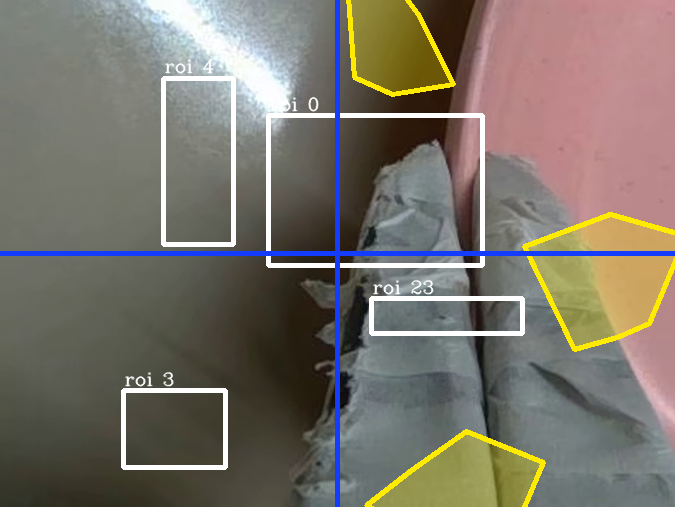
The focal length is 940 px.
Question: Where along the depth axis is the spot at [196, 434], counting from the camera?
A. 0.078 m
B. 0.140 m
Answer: B.

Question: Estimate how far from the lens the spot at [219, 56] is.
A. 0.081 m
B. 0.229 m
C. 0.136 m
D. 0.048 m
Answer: C.

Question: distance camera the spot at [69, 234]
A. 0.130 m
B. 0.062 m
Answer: A.

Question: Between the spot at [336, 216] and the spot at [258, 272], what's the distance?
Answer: 0.015 m

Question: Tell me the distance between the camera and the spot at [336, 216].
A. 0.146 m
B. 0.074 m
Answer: A.

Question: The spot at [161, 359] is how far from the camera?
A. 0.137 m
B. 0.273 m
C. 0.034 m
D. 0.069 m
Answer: A.

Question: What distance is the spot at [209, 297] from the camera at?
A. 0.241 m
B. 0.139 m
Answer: B.

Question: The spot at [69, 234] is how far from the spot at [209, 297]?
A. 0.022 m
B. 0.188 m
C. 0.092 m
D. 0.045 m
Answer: A.

